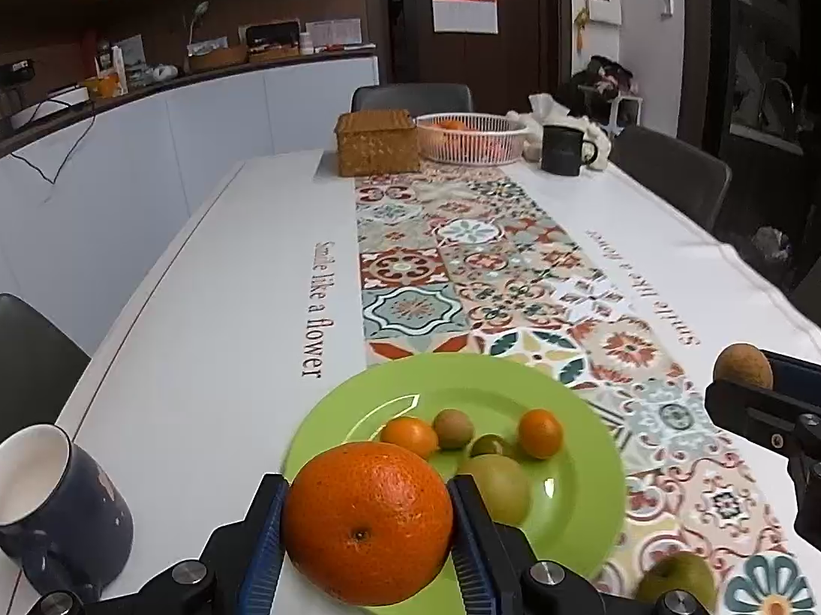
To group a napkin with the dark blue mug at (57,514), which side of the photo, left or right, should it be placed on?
Left
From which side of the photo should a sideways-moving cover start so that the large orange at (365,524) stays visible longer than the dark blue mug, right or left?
Left
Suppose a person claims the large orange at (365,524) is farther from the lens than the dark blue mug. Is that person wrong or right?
Wrong
